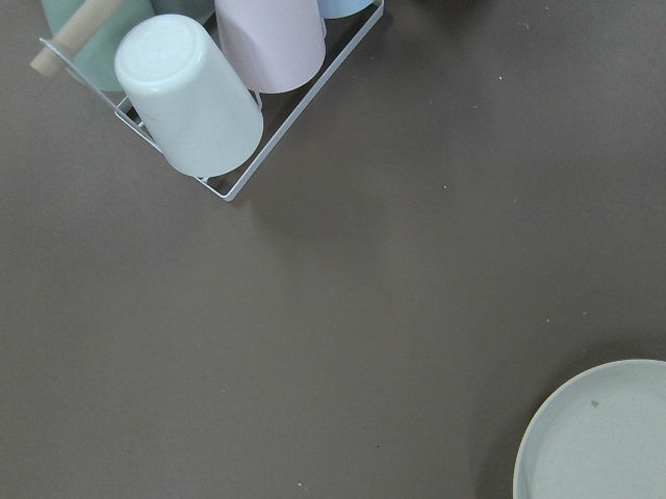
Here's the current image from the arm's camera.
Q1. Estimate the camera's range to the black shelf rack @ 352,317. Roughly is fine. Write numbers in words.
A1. Not in this picture

Q2. Find out if point 196,390 is farther than 270 millimetres from the camera
A2. Yes

Q3. Give the pixel coordinates of the cup rack.
A3. 230,193

Q4. the depth at point 245,423? Roughly is fine. Write numbers in words.
A4. Four hundred millimetres

